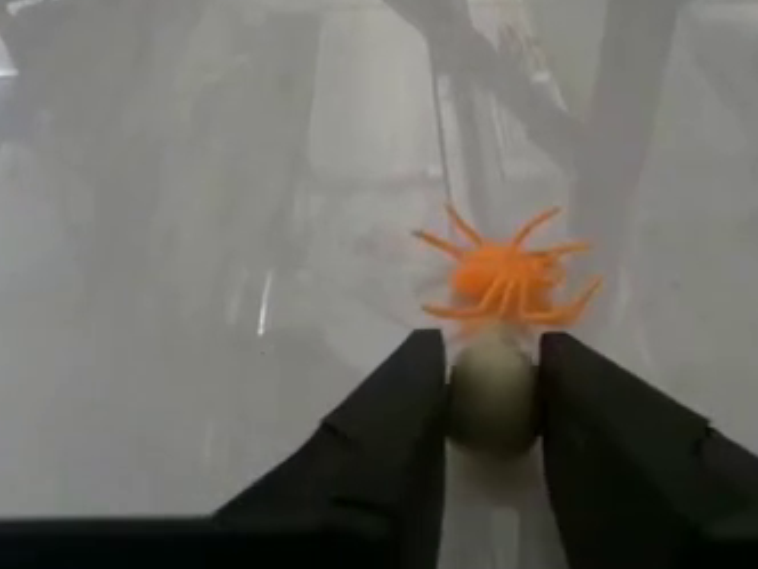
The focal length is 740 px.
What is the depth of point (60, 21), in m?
0.215
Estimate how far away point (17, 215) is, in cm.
15.1
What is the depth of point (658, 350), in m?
0.126
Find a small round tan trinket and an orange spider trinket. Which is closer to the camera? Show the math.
Small round tan trinket: pixel (487, 398), depth: about 10.8 cm
Orange spider trinket: pixel (505, 275), depth: about 13.7 cm
Comparison: 10.8 < 13.7
Answer: small round tan trinket
